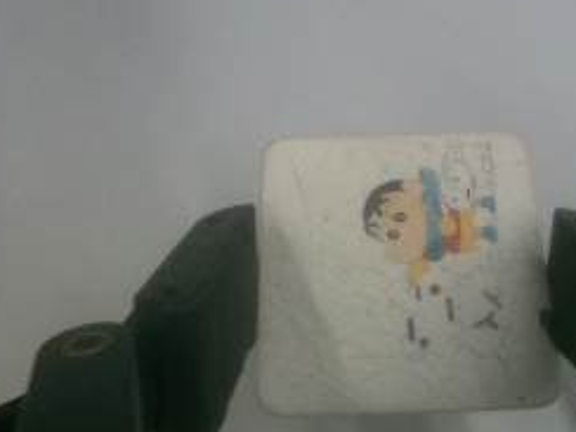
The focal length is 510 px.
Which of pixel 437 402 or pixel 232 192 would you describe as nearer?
pixel 437 402

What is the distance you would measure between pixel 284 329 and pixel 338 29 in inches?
5.26

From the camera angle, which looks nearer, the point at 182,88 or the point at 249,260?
the point at 249,260

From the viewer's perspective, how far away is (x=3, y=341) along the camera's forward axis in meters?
0.145

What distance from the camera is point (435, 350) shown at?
0.082 metres

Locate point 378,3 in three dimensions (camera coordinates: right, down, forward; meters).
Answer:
(0.035, -0.081, 0.192)

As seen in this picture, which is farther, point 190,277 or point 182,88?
point 182,88

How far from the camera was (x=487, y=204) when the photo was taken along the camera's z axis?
0.090 metres

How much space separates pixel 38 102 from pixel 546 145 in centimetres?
16.9

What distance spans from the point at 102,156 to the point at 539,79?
0.506ft

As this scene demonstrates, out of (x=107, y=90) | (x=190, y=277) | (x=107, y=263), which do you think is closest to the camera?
(x=190, y=277)

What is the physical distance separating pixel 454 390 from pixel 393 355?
1.1 cm

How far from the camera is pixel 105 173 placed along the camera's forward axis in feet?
0.536

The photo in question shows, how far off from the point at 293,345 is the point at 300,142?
0.122ft

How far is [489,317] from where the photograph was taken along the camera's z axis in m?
0.083

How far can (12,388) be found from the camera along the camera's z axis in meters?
0.141

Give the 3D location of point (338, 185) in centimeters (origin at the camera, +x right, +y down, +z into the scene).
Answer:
(1.0, -0.6, 9.4)

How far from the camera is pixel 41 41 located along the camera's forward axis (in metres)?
0.182

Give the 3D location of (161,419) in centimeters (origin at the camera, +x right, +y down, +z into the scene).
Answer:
(-1.6, 2.6, 6.8)

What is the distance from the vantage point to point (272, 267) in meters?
0.091

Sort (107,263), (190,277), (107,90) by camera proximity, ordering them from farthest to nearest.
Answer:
(107,90) → (107,263) → (190,277)

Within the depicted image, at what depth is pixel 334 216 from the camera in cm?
9.2

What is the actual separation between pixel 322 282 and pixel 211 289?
2.3 centimetres
